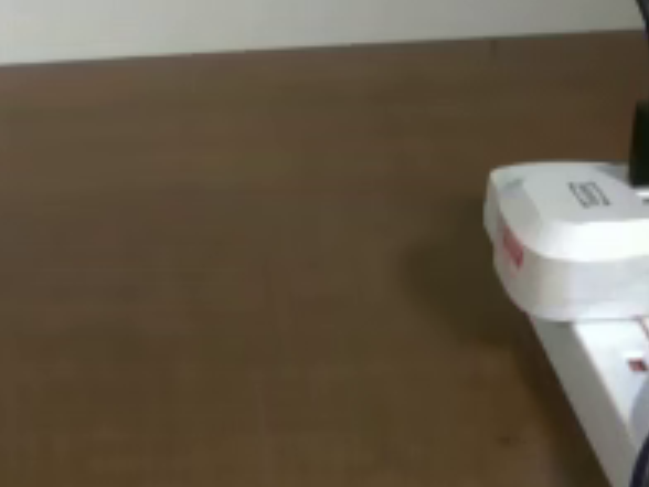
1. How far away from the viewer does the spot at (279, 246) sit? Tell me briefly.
Its depth is about 18.0 in.
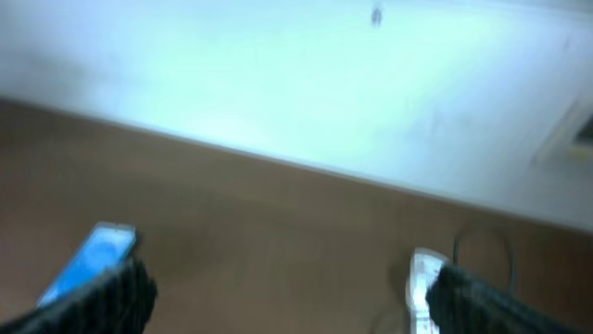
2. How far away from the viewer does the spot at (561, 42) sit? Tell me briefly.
Its depth is about 17.6 in.
